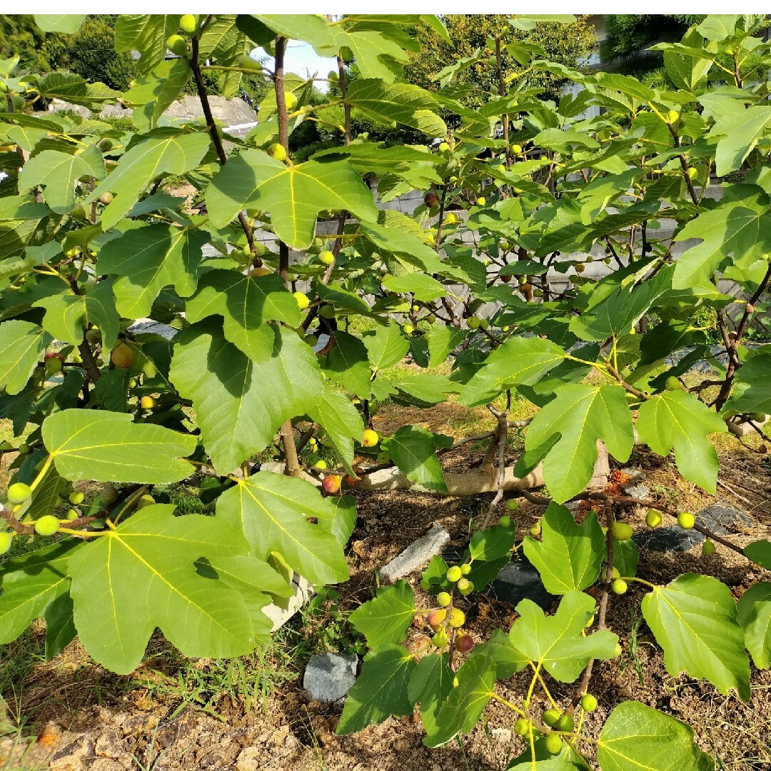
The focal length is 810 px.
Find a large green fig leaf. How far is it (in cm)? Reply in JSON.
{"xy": [158, 589], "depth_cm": 90.6}
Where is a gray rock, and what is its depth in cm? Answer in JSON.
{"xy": [667, 539], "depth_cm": 154.2}
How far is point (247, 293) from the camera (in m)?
0.987
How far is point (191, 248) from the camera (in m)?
1.003
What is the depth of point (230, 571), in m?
0.933
